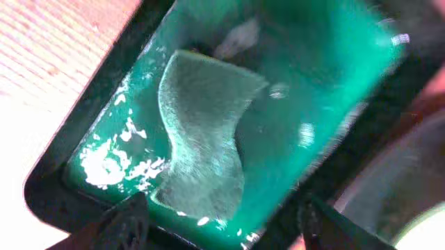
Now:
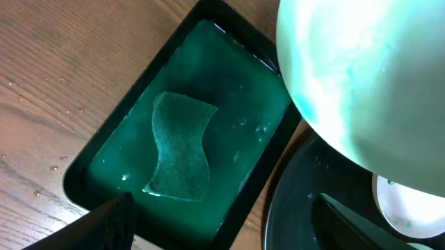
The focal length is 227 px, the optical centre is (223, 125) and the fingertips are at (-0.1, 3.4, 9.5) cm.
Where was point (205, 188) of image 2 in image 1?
[237, 200]
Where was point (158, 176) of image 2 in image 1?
[171, 182]
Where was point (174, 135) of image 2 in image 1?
[192, 125]
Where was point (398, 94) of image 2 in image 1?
out of view
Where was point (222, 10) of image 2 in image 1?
out of view
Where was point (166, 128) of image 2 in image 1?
[180, 113]
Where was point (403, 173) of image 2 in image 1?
out of view
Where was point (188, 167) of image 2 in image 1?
[211, 174]
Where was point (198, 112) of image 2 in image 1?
[232, 89]
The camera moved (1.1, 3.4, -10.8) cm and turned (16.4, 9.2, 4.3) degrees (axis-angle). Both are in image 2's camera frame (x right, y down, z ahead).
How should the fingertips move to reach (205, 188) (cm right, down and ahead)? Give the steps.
In image 1: (237, 200)
Lens distortion: small
Corrected for the turn = (237, 200) rotated by (-16.4, -9.2, -4.3) degrees = (209, 282)
Shift in y = 282 - 188 = 94 px
Pixels from centre = 282 - 125 = 157 px
Depth = (focal length × move down - pixels from centre × move ahead) / shift = (227 × 3.4 - 157 × (-10.8)) / 94 = (771.8 - (-1695.6)) / 94 = 2467.4 / 94 = 26.2 cm
Right of the camera = (x - centre x) × depth / focal length = (205 - 223) × 26.2 / 227 = -2.1 cm
Down from the camera = (y - centre y) × depth / focal length = (188 - 125) × 26.2 / 227 = 7.3 cm
From the fingertips = (right, down, depth) - fingertips = (-2.1, 7.3, 26.2) - (-0.1, 3.4, 9.5) = (-2.0, 3.9, 16.7) cm
Would the fingertips close on that exact spot? no
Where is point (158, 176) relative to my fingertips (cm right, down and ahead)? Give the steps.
In image 1: (171, 182)
Lens distortion: small
Corrected for the turn = (171, 182) rotated by (-16.4, -9.2, -4.3) degrees = (129, 271)
Shift in y = 271 - 176 = 95 px
Pixels from centre = 271 - 125 = 146 px
Depth = (focal length × move down - pixels from centre × move ahead) / shift = (227 × 3.4 - 146 × (-10.8)) / 95 = (771.8 - (-1576.8)) / 95 = 2348.6 / 95 = 24.7 cm
Right of the camera = (x - centre x) × depth / focal length = (158 - 223) × 24.7 / 227 = -7.1 cm
Down from the camera = (y - centre y) × depth / focal length = (176 - 125) × 24.7 / 227 = 5.5 cm
From the fingertips = (right, down, depth) - fingertips = (-7.1, 5.5, 24.7) - (-0.1, 3.4, 9.5) = (-7.0, 2.1, 15.2) cm
Would the fingertips close on that exact spot? no
